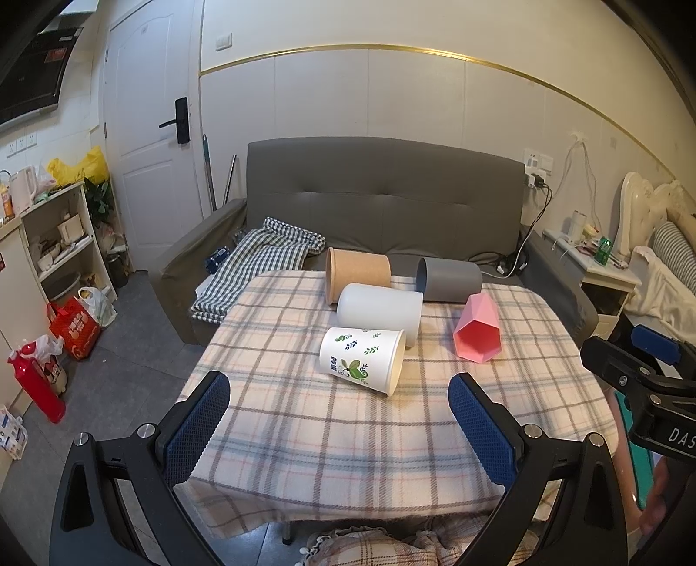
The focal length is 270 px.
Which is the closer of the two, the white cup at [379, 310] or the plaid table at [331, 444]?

plaid table

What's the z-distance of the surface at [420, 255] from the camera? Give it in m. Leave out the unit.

1.011

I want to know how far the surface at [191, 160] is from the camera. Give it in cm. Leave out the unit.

108.8

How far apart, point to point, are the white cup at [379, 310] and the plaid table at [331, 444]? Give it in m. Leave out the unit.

0.161

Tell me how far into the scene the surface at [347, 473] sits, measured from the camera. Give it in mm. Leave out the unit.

205

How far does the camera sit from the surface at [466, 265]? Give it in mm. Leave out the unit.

397

